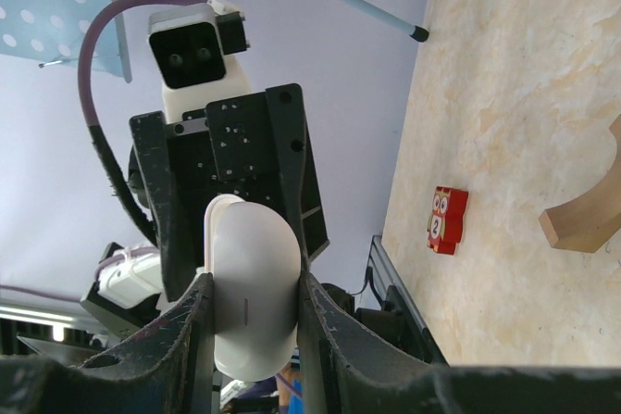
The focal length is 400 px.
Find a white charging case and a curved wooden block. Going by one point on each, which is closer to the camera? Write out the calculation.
White charging case: pixel (253, 254), depth: about 12.7 cm
Curved wooden block: pixel (580, 222), depth: about 22.4 cm
Compare the depths: 12.7 < 22.4
Closer to the camera: white charging case
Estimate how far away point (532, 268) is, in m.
0.289
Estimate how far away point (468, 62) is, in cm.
44.8
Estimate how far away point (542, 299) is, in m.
0.272
